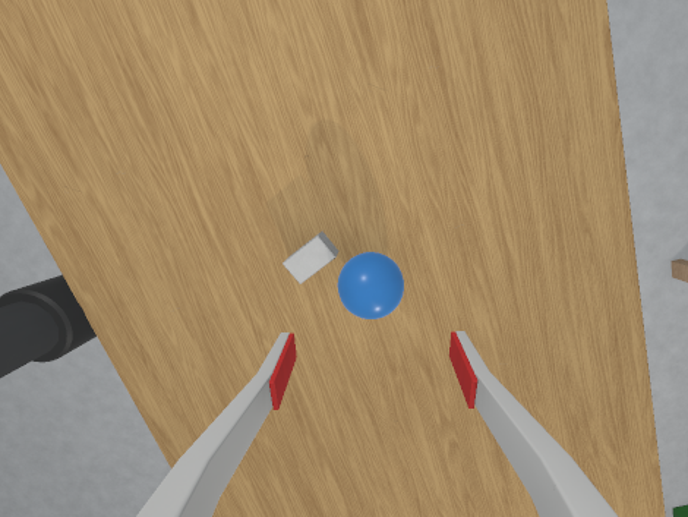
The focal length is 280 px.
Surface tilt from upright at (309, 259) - 90 deg
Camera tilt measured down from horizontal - 72 deg
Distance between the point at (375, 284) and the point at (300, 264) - 8.4 centimetres
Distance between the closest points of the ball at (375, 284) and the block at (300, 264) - 1.2 centimetres
